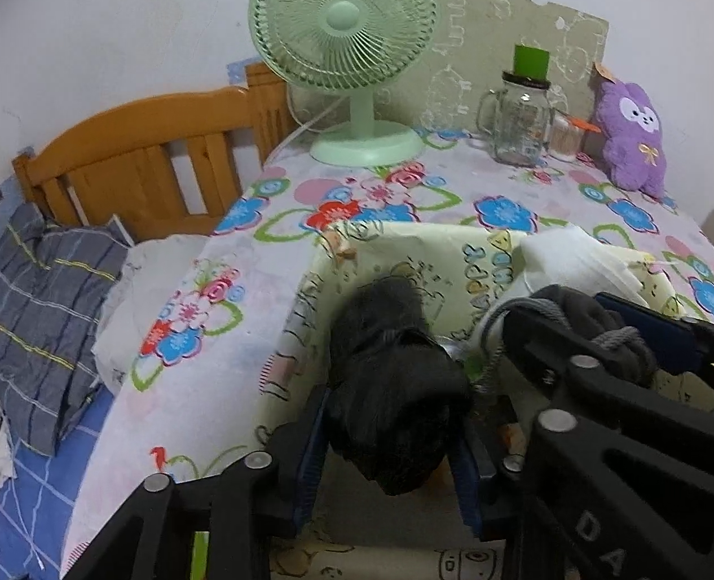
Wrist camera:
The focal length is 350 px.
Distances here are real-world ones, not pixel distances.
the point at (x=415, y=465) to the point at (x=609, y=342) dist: 7 cm
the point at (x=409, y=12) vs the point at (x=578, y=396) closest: the point at (x=578, y=396)
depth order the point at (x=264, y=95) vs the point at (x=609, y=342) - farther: the point at (x=264, y=95)
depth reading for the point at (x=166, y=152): 64 cm
